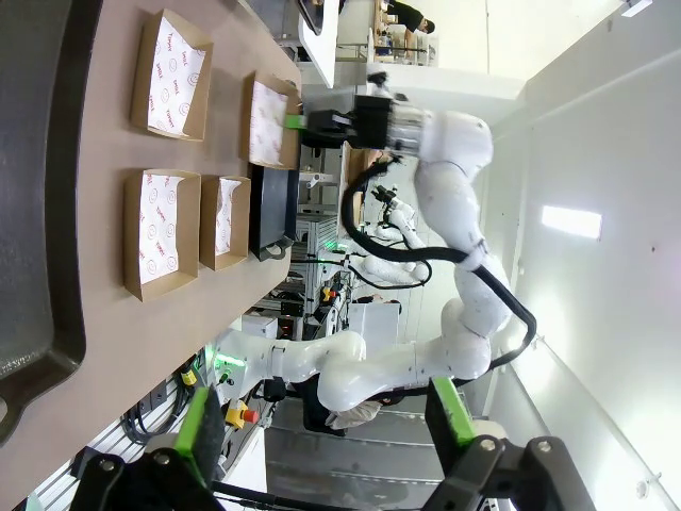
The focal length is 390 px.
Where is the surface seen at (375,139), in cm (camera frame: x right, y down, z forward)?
(6.8, -20.2, 61.1)

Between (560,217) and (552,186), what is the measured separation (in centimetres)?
36.8

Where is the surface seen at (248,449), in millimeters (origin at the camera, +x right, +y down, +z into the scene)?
(-276, 602, 1127)

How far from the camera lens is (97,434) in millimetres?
340

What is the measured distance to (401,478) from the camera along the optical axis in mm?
3695

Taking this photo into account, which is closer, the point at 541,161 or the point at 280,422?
the point at 541,161

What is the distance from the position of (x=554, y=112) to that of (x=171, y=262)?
12.798 feet

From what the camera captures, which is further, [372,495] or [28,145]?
[372,495]

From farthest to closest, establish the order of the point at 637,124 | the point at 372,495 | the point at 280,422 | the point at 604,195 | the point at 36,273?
the point at 280,422 → the point at 372,495 → the point at 604,195 → the point at 637,124 → the point at 36,273

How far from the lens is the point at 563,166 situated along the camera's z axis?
308.6cm

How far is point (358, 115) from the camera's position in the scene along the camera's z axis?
0.600 m

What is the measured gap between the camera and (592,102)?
8.215 feet

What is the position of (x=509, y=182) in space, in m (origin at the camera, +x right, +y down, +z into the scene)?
(2.195, -1.008, 4.431)

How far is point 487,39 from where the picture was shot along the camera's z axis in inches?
149.77

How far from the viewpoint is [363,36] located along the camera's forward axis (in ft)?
12.977

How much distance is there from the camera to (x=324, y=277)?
262.1cm

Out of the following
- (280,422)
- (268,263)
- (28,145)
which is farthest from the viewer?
(280,422)

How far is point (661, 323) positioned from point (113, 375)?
258.1 centimetres

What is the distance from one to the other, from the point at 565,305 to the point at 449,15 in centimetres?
348.6

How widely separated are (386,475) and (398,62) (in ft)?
15.970

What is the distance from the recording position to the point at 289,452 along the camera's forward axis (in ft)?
12.719

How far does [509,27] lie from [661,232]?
3.165 metres

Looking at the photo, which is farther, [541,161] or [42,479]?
[541,161]
